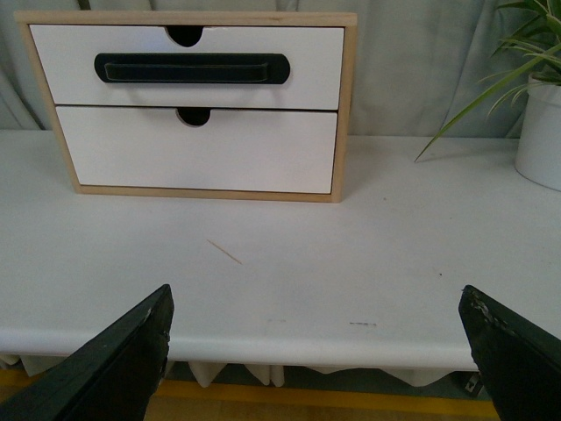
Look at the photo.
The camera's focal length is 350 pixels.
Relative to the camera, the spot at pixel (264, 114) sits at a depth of 38 cm.
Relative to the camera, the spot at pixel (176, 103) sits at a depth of 38 cm.
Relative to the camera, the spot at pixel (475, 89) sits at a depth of 59 cm.
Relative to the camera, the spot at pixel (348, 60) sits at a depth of 35 cm.
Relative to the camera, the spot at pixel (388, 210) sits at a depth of 43 cm.
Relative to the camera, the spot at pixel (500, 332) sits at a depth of 8 cm.
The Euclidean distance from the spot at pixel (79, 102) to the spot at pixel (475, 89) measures 60 cm.
